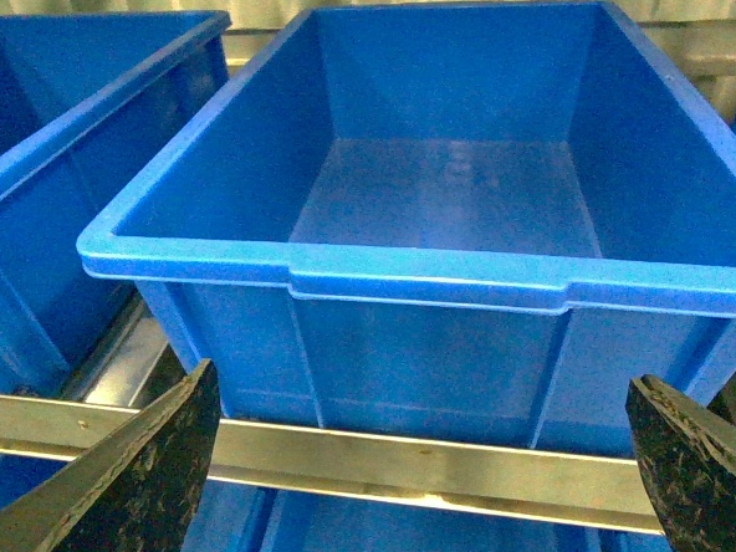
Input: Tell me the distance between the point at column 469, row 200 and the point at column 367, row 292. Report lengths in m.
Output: 0.380
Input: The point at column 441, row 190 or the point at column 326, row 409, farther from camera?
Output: point at column 441, row 190
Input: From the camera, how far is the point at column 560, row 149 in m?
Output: 0.655
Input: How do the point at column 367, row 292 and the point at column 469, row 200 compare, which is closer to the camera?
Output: point at column 367, row 292
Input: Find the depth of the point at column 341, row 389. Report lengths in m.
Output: 0.297
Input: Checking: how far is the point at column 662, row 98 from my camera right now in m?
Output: 0.361
